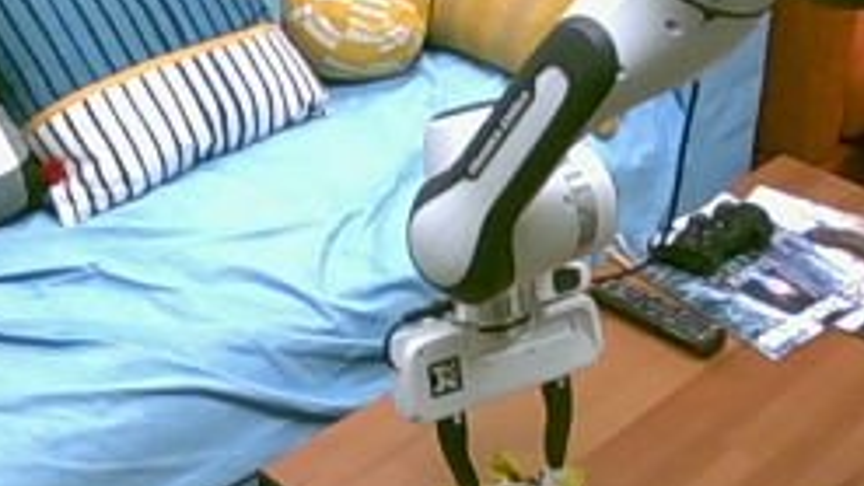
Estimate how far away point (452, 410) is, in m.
1.190
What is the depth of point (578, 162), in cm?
109.4
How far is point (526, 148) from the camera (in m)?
0.971
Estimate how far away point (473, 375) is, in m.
1.194
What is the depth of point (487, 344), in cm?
119.8
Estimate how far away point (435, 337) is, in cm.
116.7
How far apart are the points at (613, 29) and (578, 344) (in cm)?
38.8
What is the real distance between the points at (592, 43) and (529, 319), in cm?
34.5
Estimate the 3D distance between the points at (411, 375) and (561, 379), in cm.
15.7
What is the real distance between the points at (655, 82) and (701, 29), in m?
0.048
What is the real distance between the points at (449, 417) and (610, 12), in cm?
41.6
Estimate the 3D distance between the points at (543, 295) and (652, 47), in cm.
32.1
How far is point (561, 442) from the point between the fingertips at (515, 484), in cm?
5.6
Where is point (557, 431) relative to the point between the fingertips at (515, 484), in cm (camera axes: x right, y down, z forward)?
3.8, -4.8, -0.1
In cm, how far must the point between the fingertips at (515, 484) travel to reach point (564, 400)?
8.9
